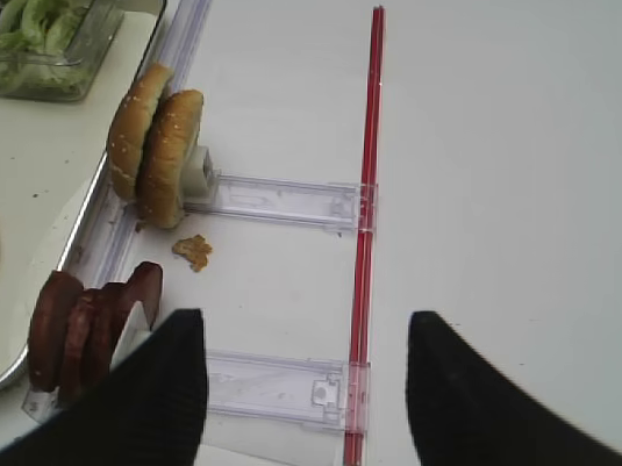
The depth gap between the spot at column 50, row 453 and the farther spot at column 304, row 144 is 359 millimetres.
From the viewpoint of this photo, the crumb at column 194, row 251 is 379 millimetres away.
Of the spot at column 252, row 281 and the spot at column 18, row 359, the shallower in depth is the spot at column 18, row 359.
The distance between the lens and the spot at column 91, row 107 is 444 millimetres.
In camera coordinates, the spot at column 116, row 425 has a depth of 79 millimetres.
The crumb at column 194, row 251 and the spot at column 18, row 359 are 118 millimetres apart.
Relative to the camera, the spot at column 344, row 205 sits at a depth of 404 millimetres.
